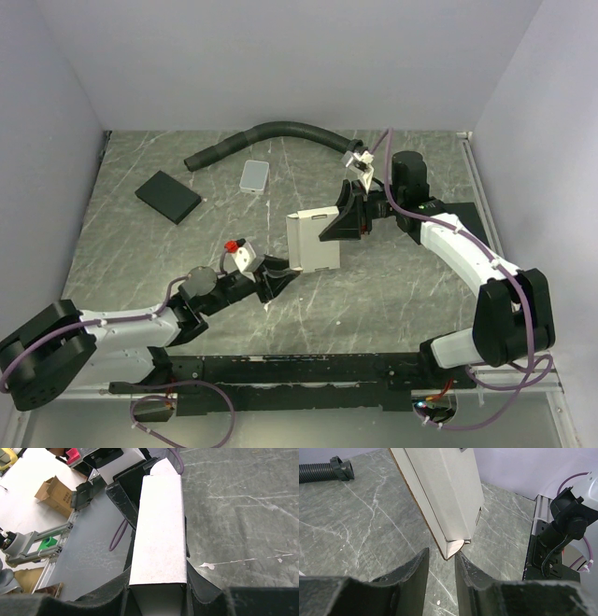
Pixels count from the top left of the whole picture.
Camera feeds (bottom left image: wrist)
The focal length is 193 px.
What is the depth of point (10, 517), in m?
2.182
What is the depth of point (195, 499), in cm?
53.4
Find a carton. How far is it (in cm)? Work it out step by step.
Location: (159, 534)
Edges: (134, 545), (185, 551)
Size in the image = sqrt((185 - 134)**2 + (551 - 545)**2) = 51 px
Real size ~ 2.6 cm
Depth = focal length * real size / size in the image = 193 * 2.6 / 51 = 9.8 cm
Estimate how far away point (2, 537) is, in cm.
87.6
